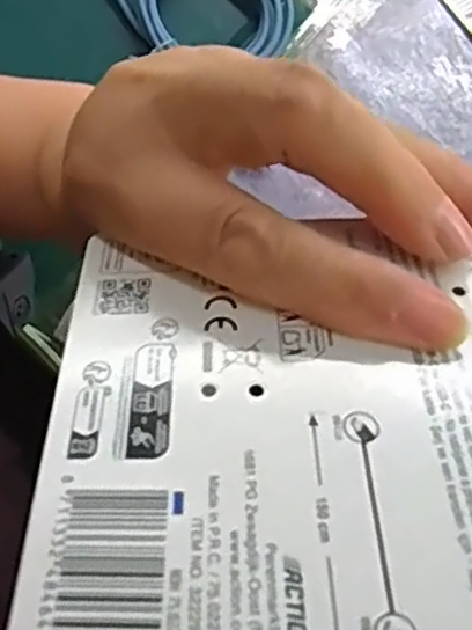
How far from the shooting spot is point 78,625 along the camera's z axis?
5.00 inches

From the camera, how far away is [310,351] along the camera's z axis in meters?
0.16

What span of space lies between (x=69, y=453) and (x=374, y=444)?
55 mm

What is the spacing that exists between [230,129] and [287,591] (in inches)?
3.46

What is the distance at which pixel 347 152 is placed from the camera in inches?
6.21

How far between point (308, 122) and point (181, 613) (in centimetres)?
9.1

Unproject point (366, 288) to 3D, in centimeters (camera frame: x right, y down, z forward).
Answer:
(2.6, -0.6, 15.9)

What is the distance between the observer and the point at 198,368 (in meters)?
0.16

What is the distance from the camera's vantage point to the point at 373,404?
0.503 ft

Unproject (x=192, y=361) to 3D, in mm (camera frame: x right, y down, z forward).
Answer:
(-9, 9, 160)

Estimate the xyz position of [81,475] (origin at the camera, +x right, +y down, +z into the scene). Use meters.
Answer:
(-0.028, 0.028, 0.144)

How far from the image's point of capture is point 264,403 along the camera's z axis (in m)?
0.15

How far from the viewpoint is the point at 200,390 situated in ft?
0.51

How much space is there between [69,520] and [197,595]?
25mm

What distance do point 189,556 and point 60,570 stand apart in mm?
21

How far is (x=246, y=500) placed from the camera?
14.0cm

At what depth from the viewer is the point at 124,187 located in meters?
0.17

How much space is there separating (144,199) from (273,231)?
0.03 m
